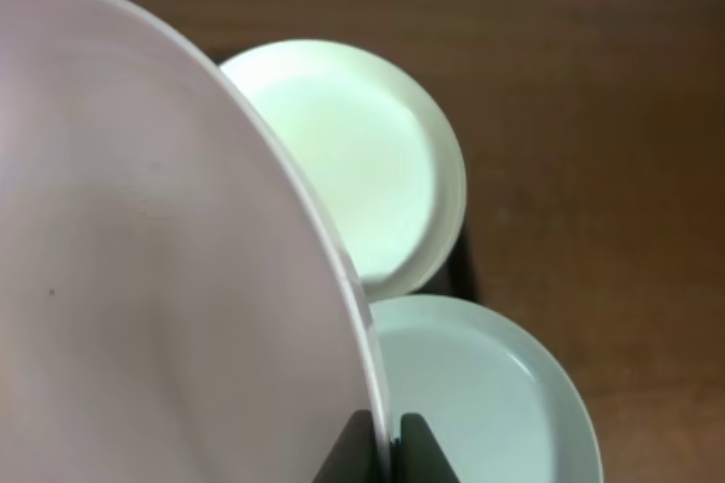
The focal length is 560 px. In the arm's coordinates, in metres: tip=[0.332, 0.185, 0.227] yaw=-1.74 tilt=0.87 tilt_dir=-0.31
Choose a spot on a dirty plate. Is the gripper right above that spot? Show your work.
Dirty plate: at (101, 273)
Going straight down, the gripper lands at: (314, 473)
Error right in the image ≈ -0.058 m
Error up in the image ≈ 0.034 m
Image right, in the arm's axes = (cos(yaw), sin(yaw)) = (cos(-1.74), sin(-1.74)) = (-0.168, -0.986)
Image up, in the arm's axes = (-sin(yaw), cos(yaw)) = (0.986, -0.168)
Move = error right * image right + error up * image up = -0.058 * (-0.168, -0.986) + 0.034 * (0.986, -0.168) = (0.043, 0.051) m
Goal = tip + move = (0.332, 0.185) + (0.043, 0.051) = (0.375, 0.236) m
Distance to move = sqrt(0.043^2 + 0.051^2) = 0.067 m
Lined up (within 0.02 m)? 0.067 >= 0.02, so no
